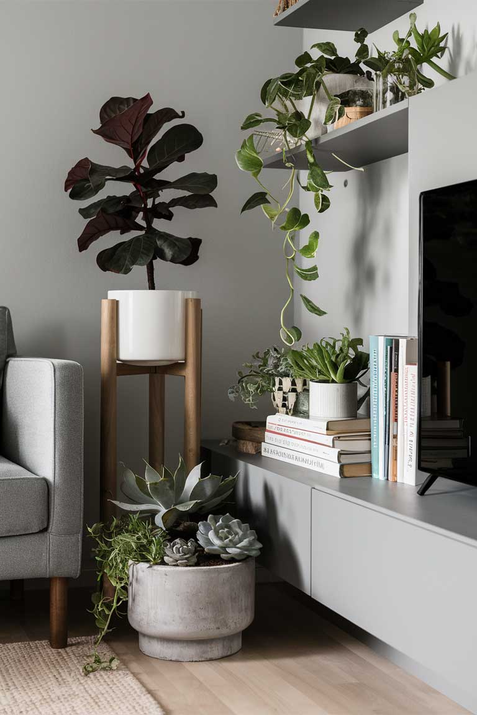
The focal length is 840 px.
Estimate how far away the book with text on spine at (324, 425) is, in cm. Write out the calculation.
Opposite edges: (266, 421), (370, 427)
Actual size ≈ 26.0 cm
Size in pixels = √((370 - 266)² + (427 - 421)²) = 104 px
Depth = focal length × actual size / size in pixels = 840 × 26.0 / 104 = 210.0 cm
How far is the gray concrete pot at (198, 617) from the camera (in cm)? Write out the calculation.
Opposite edges: (127, 610), (255, 610)
Actual size ≈ 31.5 cm
Size in pixels = 255 - 127 = 128 px
Depth = focal length × actual size / size in pixels = 840 × 31.5 / 128 = 206.7 cm
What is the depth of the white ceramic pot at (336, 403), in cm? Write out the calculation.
Opposite edges: (308, 400), (357, 400)
Actual size ≈ 12.5 cm
Size in pixels = 357 - 308 = 49 px
Depth = focal length × actual size / size in pixels = 840 × 12.5 / 49 = 214.3 cm
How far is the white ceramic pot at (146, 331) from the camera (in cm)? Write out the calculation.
Opposite edges: (107, 297), (197, 297)
Actual size ≈ 25.7 cm
Size in pixels = 197 - 107 = 90 px
Depth = focal length × actual size / size in pixels = 840 × 25.7 / 90 = 239.9 cm
